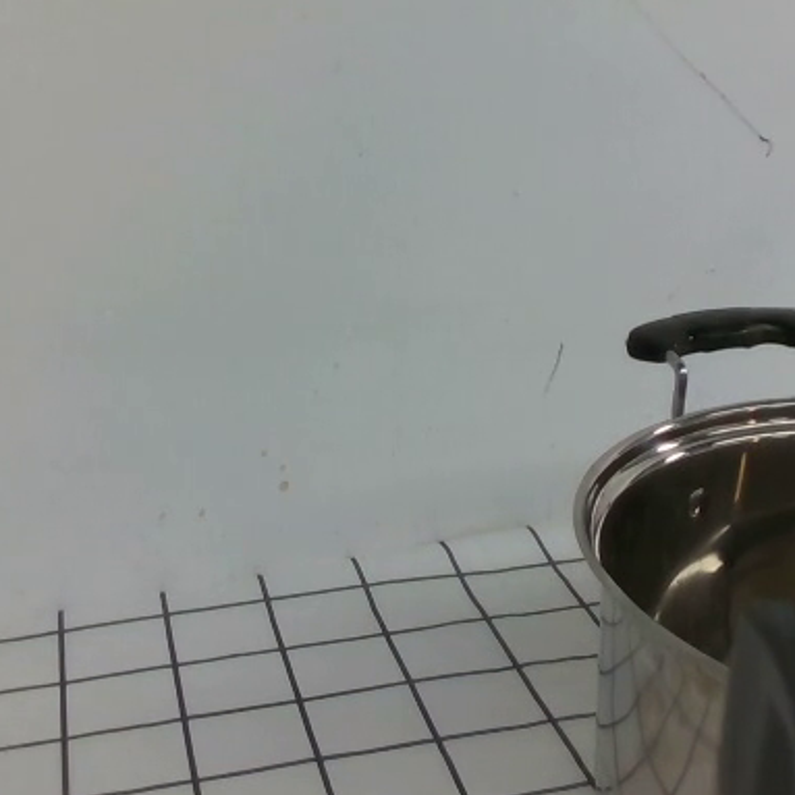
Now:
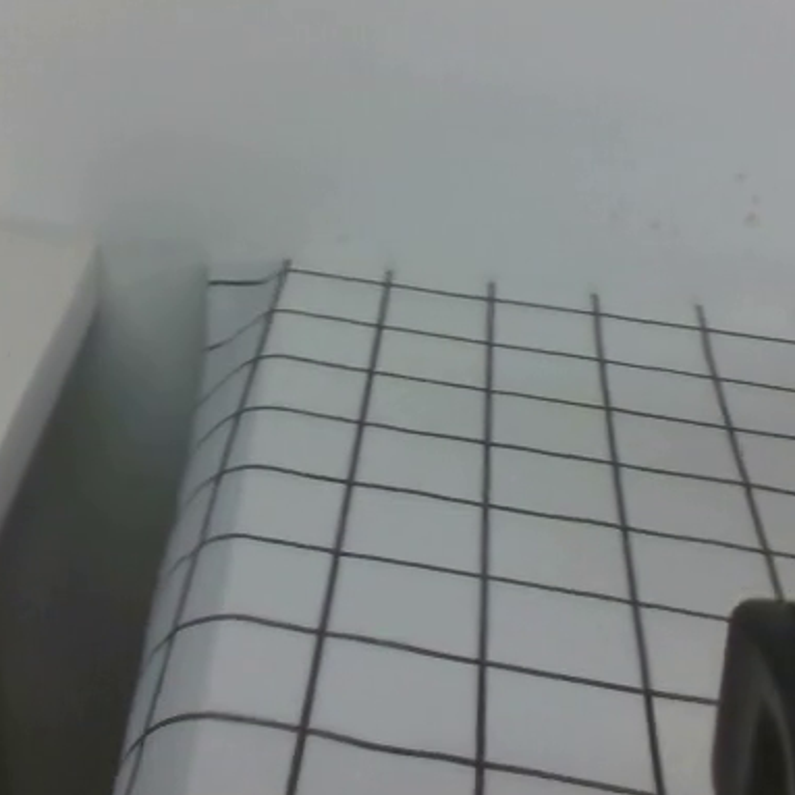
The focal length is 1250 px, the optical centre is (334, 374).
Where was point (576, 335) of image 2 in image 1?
[148, 644]
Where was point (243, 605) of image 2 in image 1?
out of view
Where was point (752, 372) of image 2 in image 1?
[315, 632]
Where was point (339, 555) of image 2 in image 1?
out of view
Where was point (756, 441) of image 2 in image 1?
[324, 706]
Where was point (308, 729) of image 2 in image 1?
out of view
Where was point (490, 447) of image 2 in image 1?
out of view
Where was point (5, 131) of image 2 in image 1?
out of view
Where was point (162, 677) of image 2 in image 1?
out of view
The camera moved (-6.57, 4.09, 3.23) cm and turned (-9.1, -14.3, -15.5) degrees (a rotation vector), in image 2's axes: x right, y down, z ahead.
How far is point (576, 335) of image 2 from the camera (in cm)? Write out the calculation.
Same point in image 1: (148, 644)
Lens distortion: small
With the camera's turn undone = (148, 644) rotated by (9.1, 14.3, 15.5) degrees = (422, 425)
Disparity in x = 422 − 576 = -154 px
Pixels from centre = 422 − 334 = 88 px
Depth = (focal length × move right − pixels from centre × move ahead) ÷ disparity = (1250 × (-6.57) − 88 × 3.23) ÷ (-154) = (-8212.5 − 284.24) ÷ (-154) = -8496.74 ÷ (-154) = 55.2 cm
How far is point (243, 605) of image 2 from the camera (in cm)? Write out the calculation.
Same point in image 1: out of view, so can't triangulate
Estimated depth ≈ 38.3 cm
